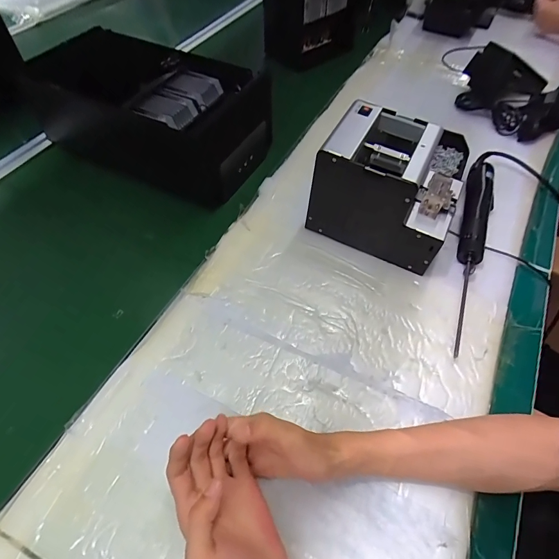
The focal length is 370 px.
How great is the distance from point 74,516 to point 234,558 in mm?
168

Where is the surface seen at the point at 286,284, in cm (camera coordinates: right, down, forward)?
(0.9, 0.6, 49.9)

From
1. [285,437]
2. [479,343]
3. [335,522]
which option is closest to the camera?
[285,437]

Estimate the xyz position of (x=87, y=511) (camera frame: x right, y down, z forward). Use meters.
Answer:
(-0.176, 0.213, 0.344)

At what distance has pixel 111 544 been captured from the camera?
1.086ft

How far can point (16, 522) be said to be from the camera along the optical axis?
1.111ft

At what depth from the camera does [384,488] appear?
369mm

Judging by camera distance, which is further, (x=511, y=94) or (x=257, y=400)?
(x=511, y=94)

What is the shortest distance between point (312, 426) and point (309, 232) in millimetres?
273

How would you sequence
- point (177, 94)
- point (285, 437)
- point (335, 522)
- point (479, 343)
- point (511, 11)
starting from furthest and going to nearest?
point (511, 11)
point (177, 94)
point (479, 343)
point (335, 522)
point (285, 437)

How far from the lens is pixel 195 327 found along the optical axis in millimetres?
456

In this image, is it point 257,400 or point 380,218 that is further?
point 380,218

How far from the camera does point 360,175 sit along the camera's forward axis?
437 mm

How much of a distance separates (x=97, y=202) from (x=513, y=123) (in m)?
0.758

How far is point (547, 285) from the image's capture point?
0.518 m

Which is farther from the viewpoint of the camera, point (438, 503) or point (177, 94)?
point (177, 94)

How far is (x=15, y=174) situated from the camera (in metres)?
0.604

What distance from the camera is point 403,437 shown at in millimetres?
345

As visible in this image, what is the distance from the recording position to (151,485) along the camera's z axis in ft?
1.175

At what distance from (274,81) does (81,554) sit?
103.3 cm

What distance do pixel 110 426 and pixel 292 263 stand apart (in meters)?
0.290

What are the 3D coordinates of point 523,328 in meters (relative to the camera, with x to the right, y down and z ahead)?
(0.314, 0.062, 0.481)

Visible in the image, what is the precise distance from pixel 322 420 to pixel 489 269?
12.83 inches
